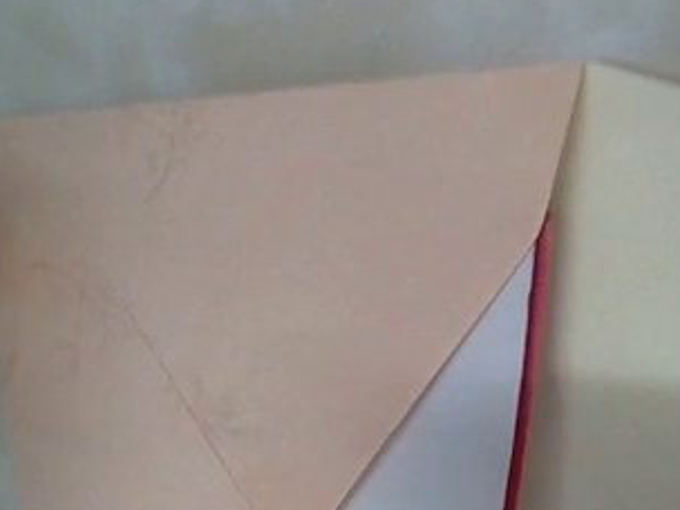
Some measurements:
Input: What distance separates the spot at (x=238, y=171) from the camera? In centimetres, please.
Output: 13.4 centimetres
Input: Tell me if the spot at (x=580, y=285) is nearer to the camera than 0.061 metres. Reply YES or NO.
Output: NO
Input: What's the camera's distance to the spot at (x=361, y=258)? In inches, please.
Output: 4.9 inches
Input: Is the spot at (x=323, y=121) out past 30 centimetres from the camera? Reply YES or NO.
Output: NO
